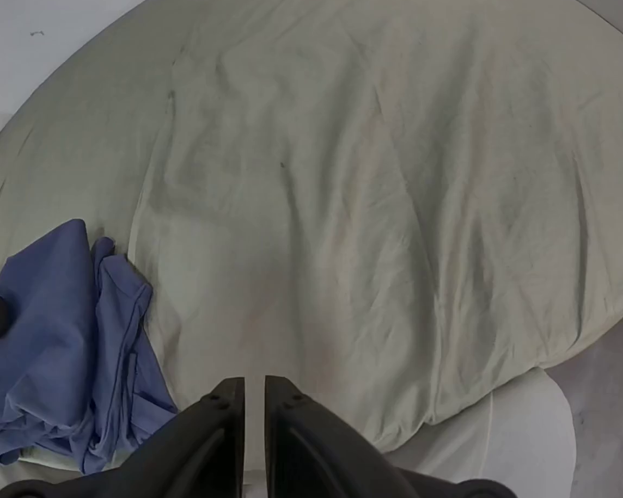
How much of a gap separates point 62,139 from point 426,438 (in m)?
0.60

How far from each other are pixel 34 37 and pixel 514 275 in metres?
1.34

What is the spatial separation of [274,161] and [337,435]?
19.4cm

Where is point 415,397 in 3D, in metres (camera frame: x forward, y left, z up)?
(0.143, -0.056, -0.075)

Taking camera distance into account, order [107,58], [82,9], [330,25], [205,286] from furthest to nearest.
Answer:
[82,9]
[107,58]
[330,25]
[205,286]

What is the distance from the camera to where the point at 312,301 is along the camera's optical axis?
6.89 inches

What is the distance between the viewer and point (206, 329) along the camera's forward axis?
18.4 cm

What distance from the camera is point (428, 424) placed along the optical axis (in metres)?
0.14

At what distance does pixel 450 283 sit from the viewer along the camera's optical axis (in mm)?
160

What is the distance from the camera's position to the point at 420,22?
0.26 metres

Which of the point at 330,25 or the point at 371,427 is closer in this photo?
the point at 371,427

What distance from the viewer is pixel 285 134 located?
0.23 m

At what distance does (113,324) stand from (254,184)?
0.474 ft

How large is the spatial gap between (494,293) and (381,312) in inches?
2.55

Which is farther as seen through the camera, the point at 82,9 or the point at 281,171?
the point at 82,9

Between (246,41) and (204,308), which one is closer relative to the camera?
(204,308)

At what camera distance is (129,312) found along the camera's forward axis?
18.7 centimetres

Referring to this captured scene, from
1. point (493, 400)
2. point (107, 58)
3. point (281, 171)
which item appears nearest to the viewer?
point (493, 400)

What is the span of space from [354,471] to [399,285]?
119 mm

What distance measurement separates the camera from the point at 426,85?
0.22 meters

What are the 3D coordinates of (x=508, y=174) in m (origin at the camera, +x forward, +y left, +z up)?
(0.176, -0.130, 0.047)

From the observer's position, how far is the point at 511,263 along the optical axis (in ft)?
0.51

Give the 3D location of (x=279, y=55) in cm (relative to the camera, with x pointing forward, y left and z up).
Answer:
(28.7, 2.6, 20.6)
